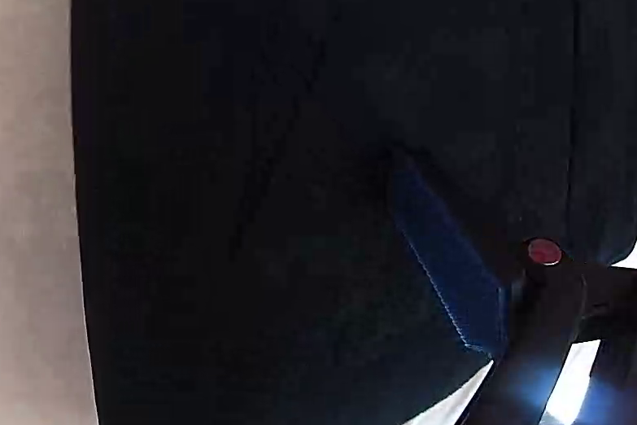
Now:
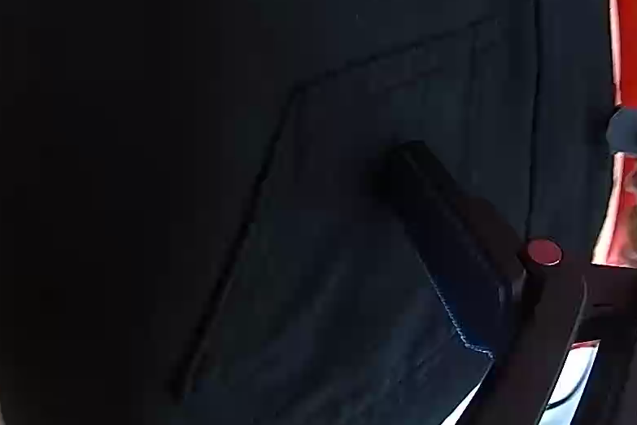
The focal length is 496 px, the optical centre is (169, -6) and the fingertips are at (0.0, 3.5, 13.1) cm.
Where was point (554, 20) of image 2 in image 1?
out of view
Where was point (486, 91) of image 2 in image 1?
[520, 64]
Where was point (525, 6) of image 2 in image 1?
out of view
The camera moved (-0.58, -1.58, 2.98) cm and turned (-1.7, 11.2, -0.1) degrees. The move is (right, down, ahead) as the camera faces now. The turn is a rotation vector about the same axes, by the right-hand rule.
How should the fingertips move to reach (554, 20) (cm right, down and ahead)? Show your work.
Same point in image 1: out of view, so can't triangulate
Estimated depth ≈ 13.7 cm
Right of the camera ≈ 13.7 cm
Down from the camera ≈ 0.9 cm
From the fingertips = (right, down, depth) − fingertips = (13.7, 0.9, 13.7) − (0.0, 3.5, 13.1) = (13.7, -2.6, 0.6) cm
Would the fingertips close on that exact spot? no
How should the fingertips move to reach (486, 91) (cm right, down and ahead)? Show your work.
Same point in image 1: (520, 64)
Lens distortion: too large to triangulate
Estimated depth ≈ 11.9 cm
Right of the camera ≈ 9.1 cm
Down from the camera ≈ 2.8 cm
From the fingertips = (right, down, depth) − fingertips = (9.1, 2.8, 11.9) − (0.0, 3.5, 13.1) = (9.1, -0.7, -1.2) cm
Would the fingertips close on that exact spot? no
